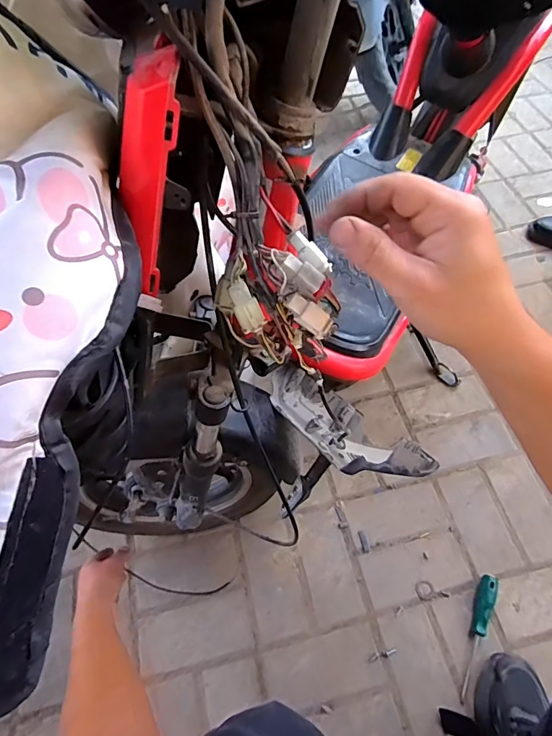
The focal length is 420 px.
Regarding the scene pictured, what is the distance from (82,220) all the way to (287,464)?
1.533ft

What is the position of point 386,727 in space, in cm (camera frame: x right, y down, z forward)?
(16.8, 54.9, 64.9)

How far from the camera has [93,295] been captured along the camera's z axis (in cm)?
23.1

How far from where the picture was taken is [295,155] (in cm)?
31.2

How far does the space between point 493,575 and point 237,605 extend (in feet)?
1.473

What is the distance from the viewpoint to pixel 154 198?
271 millimetres

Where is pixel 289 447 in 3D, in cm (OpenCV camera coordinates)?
(2.0, 11.6, 62.1)

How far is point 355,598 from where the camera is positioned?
0.741m

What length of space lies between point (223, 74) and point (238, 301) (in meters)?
0.133

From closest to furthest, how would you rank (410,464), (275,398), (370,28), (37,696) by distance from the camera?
1. (410,464)
2. (275,398)
3. (37,696)
4. (370,28)

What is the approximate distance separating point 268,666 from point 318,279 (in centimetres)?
68.4

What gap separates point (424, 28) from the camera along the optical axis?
29.42 inches

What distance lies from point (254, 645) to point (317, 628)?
0.109 metres

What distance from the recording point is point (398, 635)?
0.709 metres

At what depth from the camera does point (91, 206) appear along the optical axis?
23.9cm

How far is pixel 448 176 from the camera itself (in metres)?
0.800

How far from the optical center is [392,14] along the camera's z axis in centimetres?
131.5

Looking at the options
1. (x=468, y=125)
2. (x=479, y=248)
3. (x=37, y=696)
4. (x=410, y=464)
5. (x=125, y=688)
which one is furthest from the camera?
(x=468, y=125)

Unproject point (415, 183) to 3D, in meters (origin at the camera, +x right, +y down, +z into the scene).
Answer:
(0.076, -0.100, 0.231)

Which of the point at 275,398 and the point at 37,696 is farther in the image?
the point at 37,696

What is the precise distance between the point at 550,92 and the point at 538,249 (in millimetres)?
765

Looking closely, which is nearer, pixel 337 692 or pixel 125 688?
pixel 125 688

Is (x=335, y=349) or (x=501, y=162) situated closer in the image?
(x=335, y=349)
